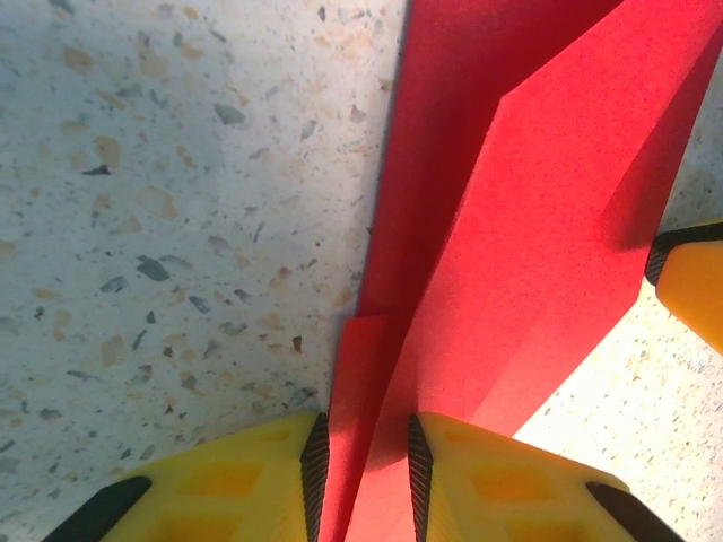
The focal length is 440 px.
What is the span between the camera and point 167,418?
7.7 centimetres

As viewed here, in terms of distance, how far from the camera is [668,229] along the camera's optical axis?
0.418ft

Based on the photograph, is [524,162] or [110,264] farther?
[524,162]

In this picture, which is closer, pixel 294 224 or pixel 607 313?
pixel 294 224

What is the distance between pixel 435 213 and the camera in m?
0.08

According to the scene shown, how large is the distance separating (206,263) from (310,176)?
0.89 inches

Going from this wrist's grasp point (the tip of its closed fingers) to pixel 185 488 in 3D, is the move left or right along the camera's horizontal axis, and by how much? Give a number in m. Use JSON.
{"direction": "left", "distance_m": 0.026}

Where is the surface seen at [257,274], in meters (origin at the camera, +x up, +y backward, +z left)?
(-0.001, -0.076, 0.018)

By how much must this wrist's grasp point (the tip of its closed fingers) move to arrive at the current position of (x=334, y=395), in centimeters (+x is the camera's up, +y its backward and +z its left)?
(0.8, 0.2, 0.7)

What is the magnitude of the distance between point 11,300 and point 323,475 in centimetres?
6.2

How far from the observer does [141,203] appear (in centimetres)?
6.5

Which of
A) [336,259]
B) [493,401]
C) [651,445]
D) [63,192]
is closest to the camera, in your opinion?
[63,192]

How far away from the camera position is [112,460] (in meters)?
0.07

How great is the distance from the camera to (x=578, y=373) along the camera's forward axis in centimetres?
13.1

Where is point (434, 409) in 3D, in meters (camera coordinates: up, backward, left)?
(-0.032, -0.103, -0.017)

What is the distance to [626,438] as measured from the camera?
159 millimetres

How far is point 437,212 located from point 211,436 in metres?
0.06

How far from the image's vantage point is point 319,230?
0.08 m

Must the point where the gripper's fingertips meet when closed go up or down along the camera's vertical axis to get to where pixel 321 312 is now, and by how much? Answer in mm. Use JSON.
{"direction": "up", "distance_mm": 26}

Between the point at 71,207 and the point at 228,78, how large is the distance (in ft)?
0.10

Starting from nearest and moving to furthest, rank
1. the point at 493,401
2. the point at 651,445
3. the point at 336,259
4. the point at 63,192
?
the point at 63,192
the point at 336,259
the point at 493,401
the point at 651,445

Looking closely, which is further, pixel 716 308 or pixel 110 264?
pixel 716 308

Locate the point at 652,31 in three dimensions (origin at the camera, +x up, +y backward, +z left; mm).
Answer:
(51, -92, -62)

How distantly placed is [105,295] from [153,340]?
0.035 feet

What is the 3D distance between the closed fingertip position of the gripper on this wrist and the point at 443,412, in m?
0.02

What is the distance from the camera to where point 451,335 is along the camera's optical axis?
0.10 meters

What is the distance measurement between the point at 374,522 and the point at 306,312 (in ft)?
0.21
